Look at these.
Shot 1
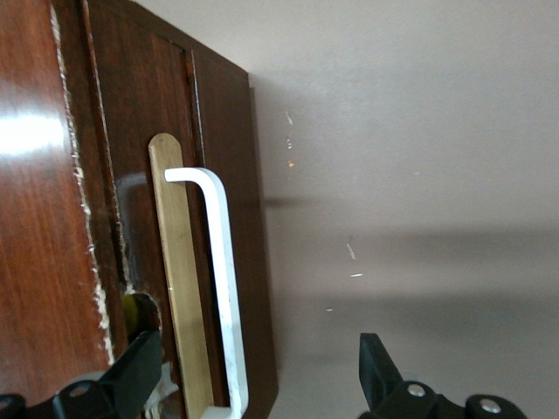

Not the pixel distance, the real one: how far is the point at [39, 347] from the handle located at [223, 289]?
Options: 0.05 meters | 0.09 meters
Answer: 0.09 meters
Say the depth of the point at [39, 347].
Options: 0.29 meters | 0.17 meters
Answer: 0.17 meters
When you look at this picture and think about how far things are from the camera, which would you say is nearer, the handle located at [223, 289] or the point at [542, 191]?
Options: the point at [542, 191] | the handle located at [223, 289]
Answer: the handle located at [223, 289]
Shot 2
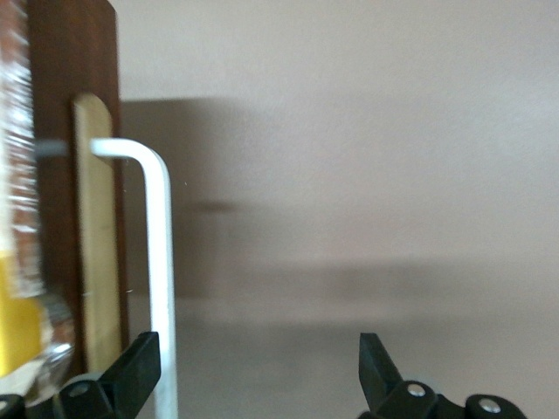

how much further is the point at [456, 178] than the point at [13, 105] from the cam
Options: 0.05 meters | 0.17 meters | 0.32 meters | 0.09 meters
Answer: 0.17 meters
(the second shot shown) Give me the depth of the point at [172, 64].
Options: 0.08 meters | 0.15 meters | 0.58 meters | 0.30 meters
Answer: 0.30 meters
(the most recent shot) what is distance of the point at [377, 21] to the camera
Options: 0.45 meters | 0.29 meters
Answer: 0.29 meters
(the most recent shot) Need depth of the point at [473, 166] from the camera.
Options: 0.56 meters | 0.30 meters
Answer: 0.30 meters
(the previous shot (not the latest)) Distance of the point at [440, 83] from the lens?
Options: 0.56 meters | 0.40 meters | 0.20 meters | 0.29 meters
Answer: 0.29 meters
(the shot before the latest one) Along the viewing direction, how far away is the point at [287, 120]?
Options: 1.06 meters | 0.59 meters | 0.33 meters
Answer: 0.33 meters
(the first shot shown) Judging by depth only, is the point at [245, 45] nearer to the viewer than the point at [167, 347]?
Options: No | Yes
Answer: No
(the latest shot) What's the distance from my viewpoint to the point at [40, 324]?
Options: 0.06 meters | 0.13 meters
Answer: 0.13 meters
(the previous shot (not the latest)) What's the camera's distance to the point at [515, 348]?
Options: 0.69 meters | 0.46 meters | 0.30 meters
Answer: 0.30 meters
